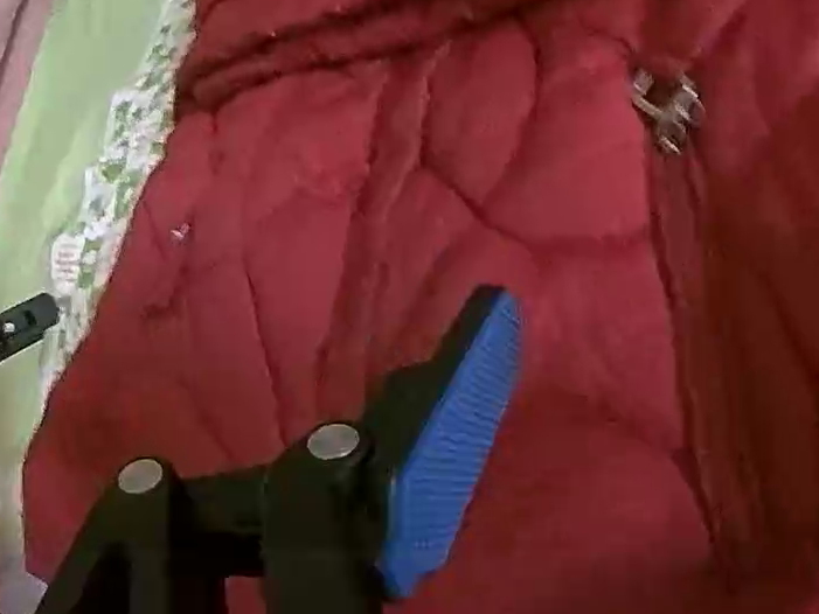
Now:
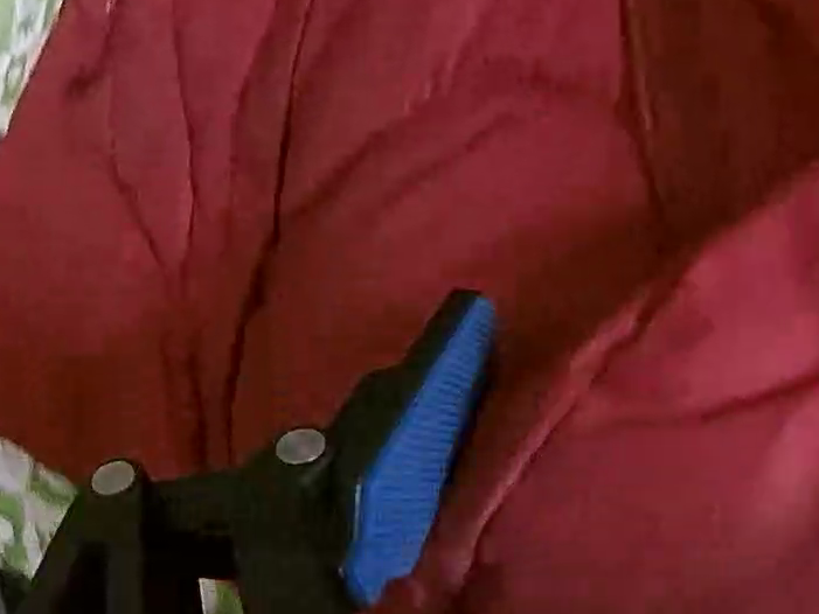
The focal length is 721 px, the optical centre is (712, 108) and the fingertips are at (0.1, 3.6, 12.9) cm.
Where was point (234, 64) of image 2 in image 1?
[310, 323]
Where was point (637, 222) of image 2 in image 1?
[697, 578]
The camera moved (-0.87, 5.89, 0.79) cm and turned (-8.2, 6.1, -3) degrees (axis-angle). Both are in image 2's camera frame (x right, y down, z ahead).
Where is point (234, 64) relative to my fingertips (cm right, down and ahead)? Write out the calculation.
Same point in image 1: (310, 323)
Lens distortion: too large to triangulate
Estimated depth ≈ 22.1 cm
Right of the camera ≈ -17.5 cm
Down from the camera ≈ -1.6 cm
Offset = (right, down, depth) - fingertips = (-17.5, -1.6, 22.1) - (0.1, 3.6, 12.9) = (-17.6, -5.2, 9.2) cm
Would closing now pinch that exact spot? no
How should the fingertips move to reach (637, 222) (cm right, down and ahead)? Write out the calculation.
Same point in image 1: (697, 578)
Lens distortion: too large to triangulate
Estimated depth ≈ 14.7 cm
Right of the camera = (x - centre x) × depth / focal length = (637 - 712) × 14.7 / 721 = -1.5 cm
Down from the camera = (y - centre y) × depth / focal length = (222 - 108) × 14.7 / 721 = 2.3 cm
Offset = (right, down, depth) - fingertips = (-1.5, 2.3, 14.7) - (0.1, 3.6, 12.9) = (-1.6, -1.3, 1.8) cm
Would closing now pinch that exact spot? no
